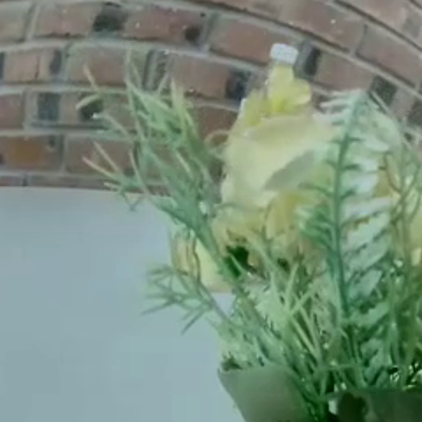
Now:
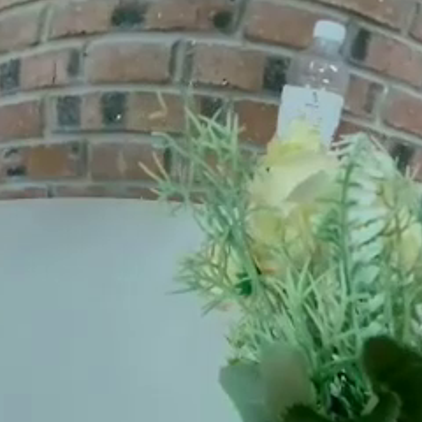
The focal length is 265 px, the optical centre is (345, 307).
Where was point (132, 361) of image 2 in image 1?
[114, 320]
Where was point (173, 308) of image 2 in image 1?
[145, 282]
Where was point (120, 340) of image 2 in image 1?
[102, 305]
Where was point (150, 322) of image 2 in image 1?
[126, 292]
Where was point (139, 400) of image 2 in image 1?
[121, 347]
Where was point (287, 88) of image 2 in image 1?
[245, 101]
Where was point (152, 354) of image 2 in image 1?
[129, 315]
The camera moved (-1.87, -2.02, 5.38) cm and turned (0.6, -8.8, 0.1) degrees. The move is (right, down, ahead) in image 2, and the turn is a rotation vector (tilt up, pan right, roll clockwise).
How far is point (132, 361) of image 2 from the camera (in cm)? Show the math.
Same point in image 1: (114, 320)
Lens distortion: too large to triangulate
Estimated depth ≈ 13.3 cm
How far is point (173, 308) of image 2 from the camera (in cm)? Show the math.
Same point in image 1: (145, 282)
Lens distortion: too large to triangulate
Estimated depth ≈ 17.3 cm
